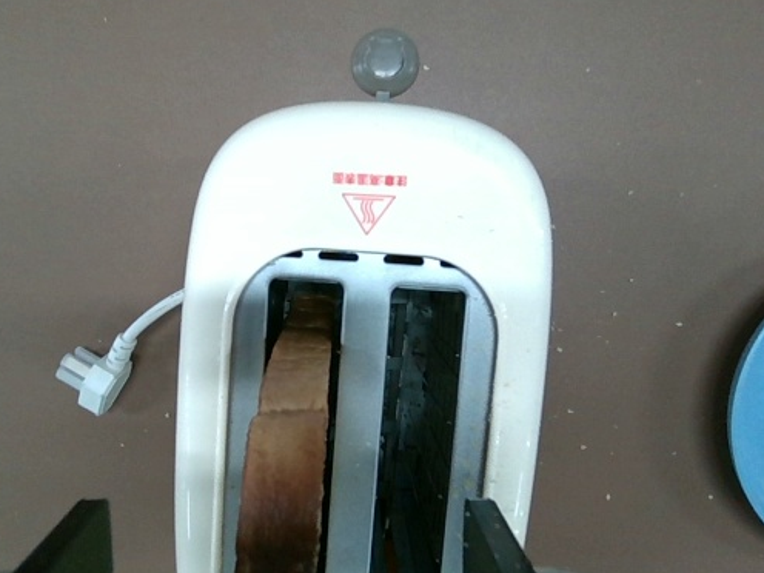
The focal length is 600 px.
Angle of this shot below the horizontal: 83°
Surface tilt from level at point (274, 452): 50°
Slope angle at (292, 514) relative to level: 29°
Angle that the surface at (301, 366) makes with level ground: 82°
